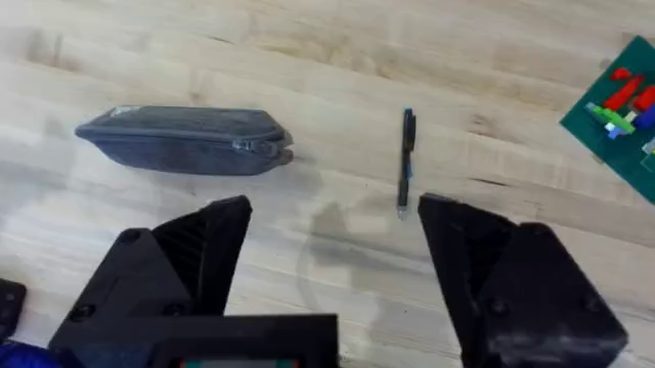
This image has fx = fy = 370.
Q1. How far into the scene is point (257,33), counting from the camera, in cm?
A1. Seen from the camera, point (257,33) lies at a depth of 50.4 centimetres.

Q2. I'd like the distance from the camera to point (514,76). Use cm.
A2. Point (514,76) lies at roughly 49.7 centimetres from the camera.

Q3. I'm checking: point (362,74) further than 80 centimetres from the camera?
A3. no

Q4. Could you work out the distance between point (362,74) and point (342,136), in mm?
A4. Measured point to point, point (362,74) and point (342,136) are 88 millimetres apart.

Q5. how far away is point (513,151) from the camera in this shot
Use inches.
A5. The camera is separated from point (513,151) by 19.3 inches.

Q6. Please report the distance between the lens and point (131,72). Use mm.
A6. Seen from the camera, point (131,72) lies at a depth of 503 millimetres.

